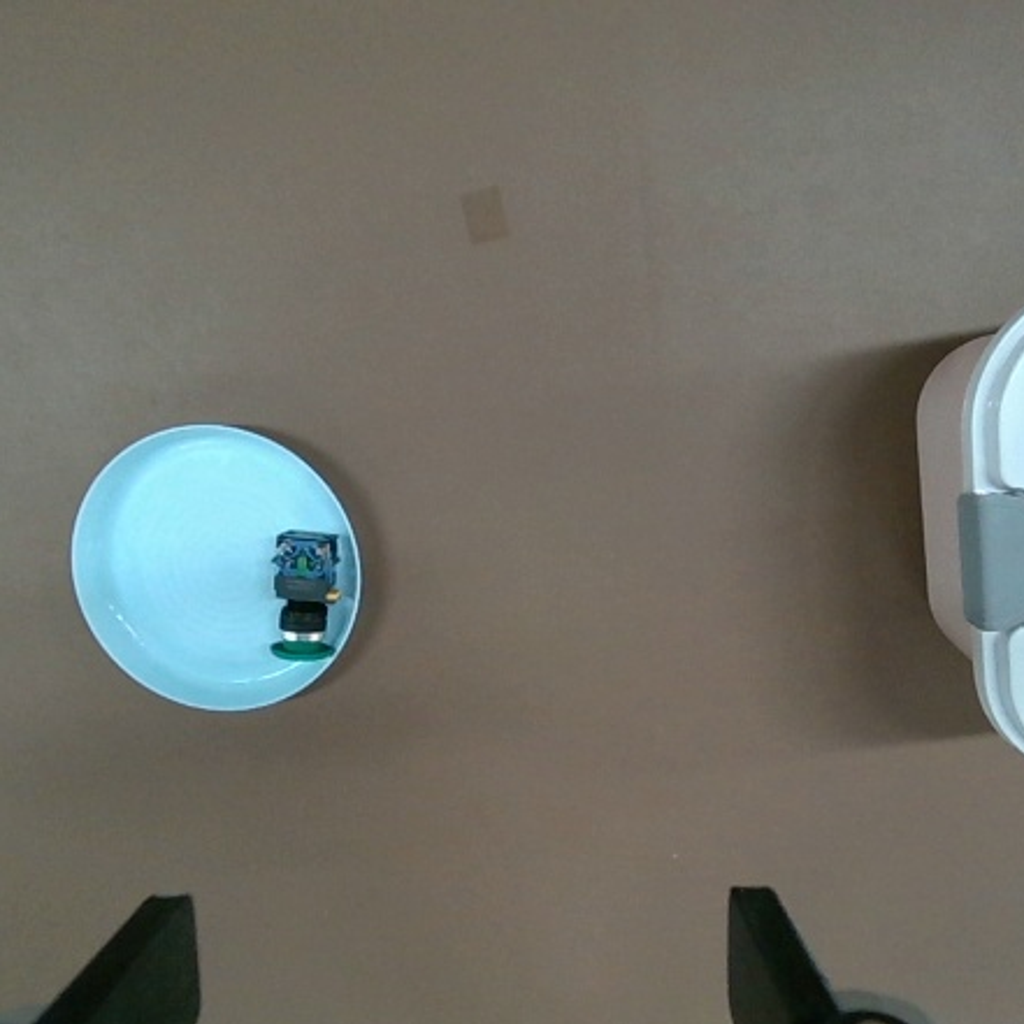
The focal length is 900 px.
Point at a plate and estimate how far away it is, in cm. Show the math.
Pixel: (179, 521)
Endpoints: (73, 567), (358, 567)
Span in pixels = 358 - 73 = 285 px
Actual span: about 18.4 cm
Distance = focal length * actual span / span in pixels = 900 * 18.4 / 285 = 58.1 cm
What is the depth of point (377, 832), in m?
0.62
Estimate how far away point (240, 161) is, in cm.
53.3
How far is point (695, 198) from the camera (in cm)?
52.7
